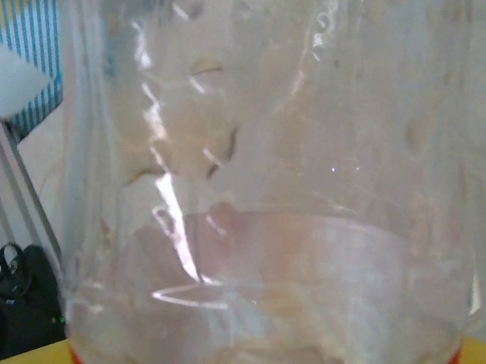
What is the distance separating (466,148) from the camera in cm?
30.0

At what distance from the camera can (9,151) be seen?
0.520 metres

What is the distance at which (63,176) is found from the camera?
46.4 centimetres

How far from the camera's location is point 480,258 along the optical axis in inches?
10.32

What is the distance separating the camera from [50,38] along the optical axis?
518 mm

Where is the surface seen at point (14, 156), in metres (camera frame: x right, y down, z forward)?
(-0.290, -0.032, 0.513)

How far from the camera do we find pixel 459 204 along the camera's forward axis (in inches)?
8.19

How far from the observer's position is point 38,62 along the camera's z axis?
0.530 m

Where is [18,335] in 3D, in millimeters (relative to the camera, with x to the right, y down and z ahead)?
(-192, 132, 340)

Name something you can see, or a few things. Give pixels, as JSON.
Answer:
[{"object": "clear bottle", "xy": [266, 203]}]

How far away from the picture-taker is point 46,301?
1.297 feet
